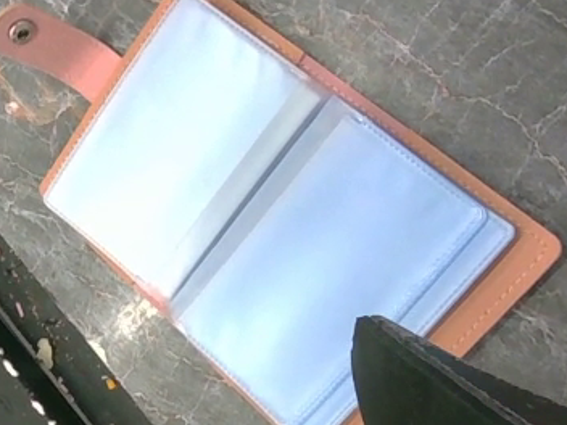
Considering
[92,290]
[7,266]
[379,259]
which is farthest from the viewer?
[7,266]

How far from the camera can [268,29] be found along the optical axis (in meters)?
0.247

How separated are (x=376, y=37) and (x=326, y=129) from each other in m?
0.036

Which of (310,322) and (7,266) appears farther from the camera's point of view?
(7,266)

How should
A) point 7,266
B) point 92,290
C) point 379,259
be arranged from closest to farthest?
1. point 379,259
2. point 92,290
3. point 7,266

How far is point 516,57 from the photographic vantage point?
22.9 cm

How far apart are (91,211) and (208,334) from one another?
0.063 meters

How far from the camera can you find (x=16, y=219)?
28.0 cm

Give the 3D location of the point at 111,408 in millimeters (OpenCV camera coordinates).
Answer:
(-69, 79, 271)

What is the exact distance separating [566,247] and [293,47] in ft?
0.347

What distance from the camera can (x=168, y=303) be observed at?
0.825 feet

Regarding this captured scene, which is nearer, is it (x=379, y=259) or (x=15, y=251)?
(x=379, y=259)

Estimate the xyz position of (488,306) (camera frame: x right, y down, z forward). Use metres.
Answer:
(0.060, 0.029, 0.222)

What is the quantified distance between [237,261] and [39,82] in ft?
0.385

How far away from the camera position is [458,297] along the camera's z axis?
220mm

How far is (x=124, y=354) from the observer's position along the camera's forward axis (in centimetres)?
26.1

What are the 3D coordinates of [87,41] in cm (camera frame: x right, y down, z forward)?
(-7.5, -6.6, 26.2)

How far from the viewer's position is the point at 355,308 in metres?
0.229

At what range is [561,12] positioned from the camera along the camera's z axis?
226mm

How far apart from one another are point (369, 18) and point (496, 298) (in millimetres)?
99

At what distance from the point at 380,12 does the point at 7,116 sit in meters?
0.155

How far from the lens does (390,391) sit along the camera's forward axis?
0.426ft

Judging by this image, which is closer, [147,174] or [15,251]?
[147,174]
